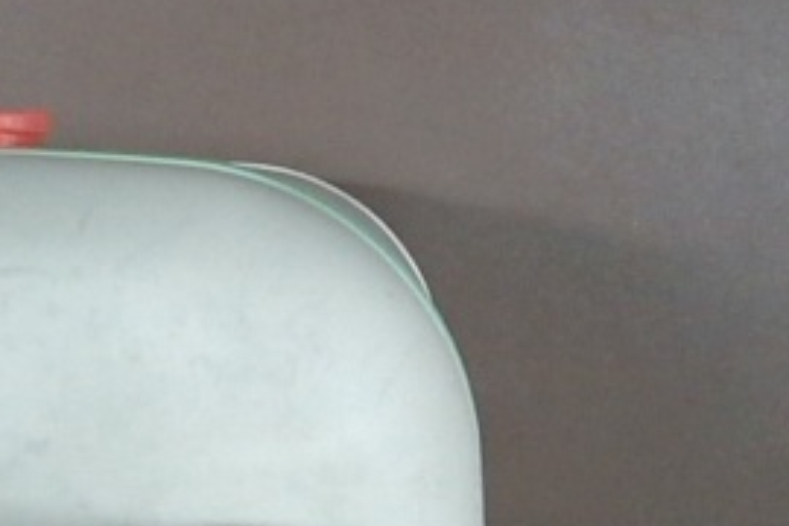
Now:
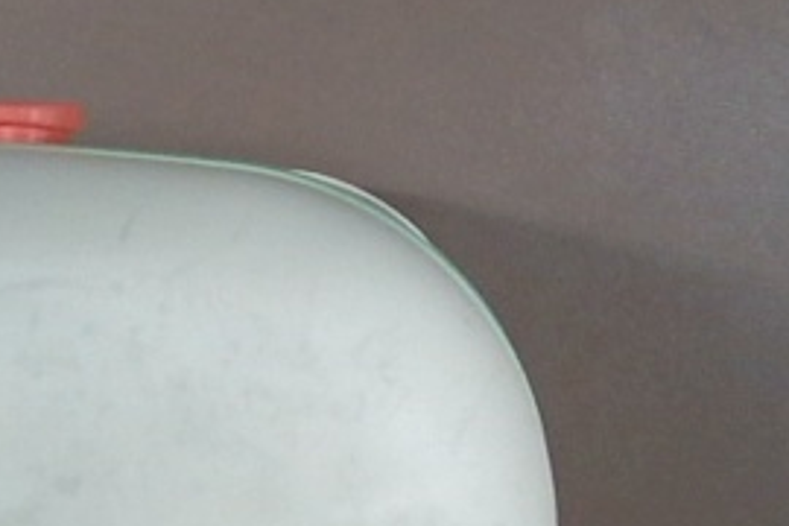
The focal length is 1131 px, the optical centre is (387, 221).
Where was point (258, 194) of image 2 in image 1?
[201, 187]
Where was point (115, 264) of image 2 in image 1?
[73, 253]
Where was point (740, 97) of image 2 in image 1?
[682, 83]
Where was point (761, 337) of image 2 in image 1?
[708, 309]
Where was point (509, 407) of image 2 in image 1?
[429, 370]
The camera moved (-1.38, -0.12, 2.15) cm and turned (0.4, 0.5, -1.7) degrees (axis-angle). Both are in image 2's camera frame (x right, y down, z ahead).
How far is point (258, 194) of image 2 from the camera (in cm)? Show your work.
In image 1: (201, 187)
Lens distortion: small
With the camera's turn undone = (201, 187) rotated by (-0.4, -0.5, 1.7) degrees = (192, 189)
Shift in x = 192 - 258 = -66 px
Pixels from centre = 192 - 387 = -195 px
Depth = (focal length * move right - pixels from centre * move ahead) / shift = (1131 * (-1.38) - (-195) * 2.15) / (-66) = (-1560.78 - (-419.25)) / (-66) = -1141.53 / (-66) = 17.3 cm
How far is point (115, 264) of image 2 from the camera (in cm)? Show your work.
In image 1: (73, 253)
Lens distortion: small
With the camera's turn undone = (73, 253) rotated by (-0.4, -0.5, 1.7) degrees = (61, 251)
Shift in x = 61 - 115 = -54 px
Pixels from centre = 61 - 387 = -326 px
Depth = (focal length * move right - pixels from centre * move ahead) / shift = (1131 * (-1.38) - (-326) * 2.15) / (-54) = (-1560.78 - (-700.9)) / (-54) = -859.88 / (-54) = 15.9 cm
